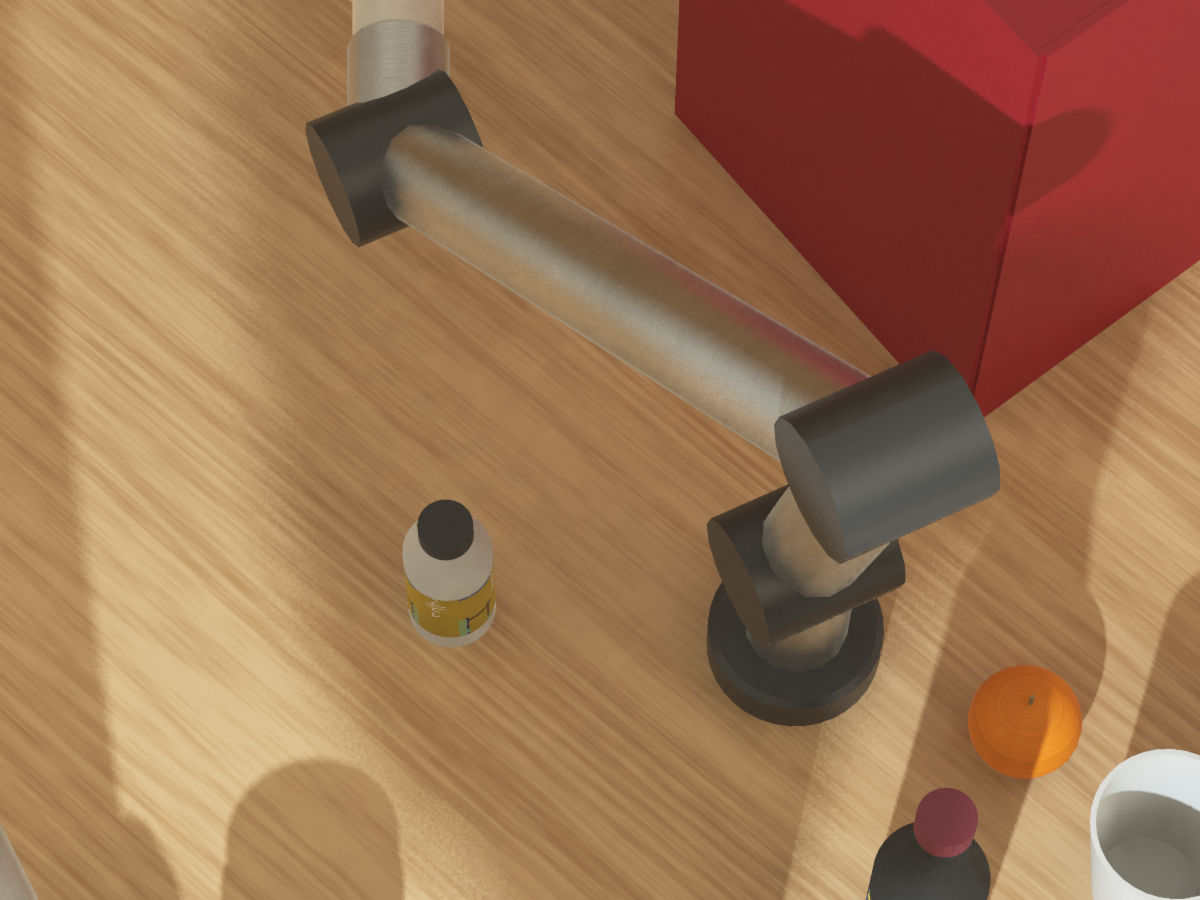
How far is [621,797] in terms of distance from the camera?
209.6 centimetres

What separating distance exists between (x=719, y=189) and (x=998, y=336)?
0.237 metres

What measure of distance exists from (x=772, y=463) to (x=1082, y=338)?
0.194 metres

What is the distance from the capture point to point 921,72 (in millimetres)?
1929

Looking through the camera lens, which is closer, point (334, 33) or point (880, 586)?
point (880, 586)

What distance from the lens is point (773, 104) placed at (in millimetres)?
2128

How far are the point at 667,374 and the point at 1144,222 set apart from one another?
36.6cm

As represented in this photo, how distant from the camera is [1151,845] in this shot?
2.081 metres

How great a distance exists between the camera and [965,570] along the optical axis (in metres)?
2.152

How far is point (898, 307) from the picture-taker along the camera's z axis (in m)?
2.153

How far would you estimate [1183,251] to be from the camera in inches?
86.53

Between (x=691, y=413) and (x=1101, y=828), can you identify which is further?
(x=691, y=413)

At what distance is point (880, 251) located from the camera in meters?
2.124

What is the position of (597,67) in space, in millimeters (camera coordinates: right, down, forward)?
(-2, -229, 2286)

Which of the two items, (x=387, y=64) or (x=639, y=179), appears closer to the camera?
(x=387, y=64)

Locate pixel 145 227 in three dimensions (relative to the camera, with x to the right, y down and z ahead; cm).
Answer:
(-26.7, -13.1, 224.1)

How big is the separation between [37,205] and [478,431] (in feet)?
0.982
